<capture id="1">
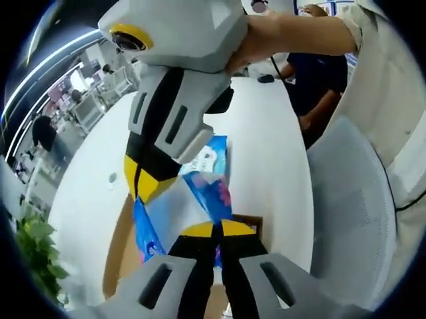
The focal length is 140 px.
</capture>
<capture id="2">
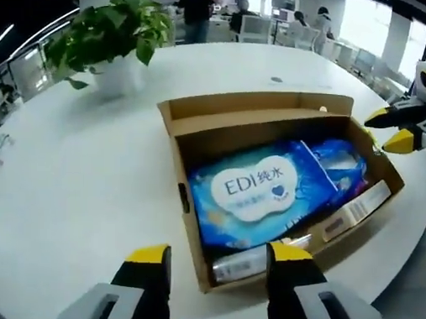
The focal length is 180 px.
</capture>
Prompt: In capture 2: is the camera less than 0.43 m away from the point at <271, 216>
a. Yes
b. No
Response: a

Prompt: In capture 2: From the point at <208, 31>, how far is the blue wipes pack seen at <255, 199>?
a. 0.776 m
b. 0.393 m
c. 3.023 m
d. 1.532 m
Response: c

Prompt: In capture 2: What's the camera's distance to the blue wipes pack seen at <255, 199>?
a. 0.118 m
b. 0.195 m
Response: b

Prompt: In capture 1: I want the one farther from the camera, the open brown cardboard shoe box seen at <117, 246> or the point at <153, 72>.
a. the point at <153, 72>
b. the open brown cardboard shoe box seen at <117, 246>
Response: b

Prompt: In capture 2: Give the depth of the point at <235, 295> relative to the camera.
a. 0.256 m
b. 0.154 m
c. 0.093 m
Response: b

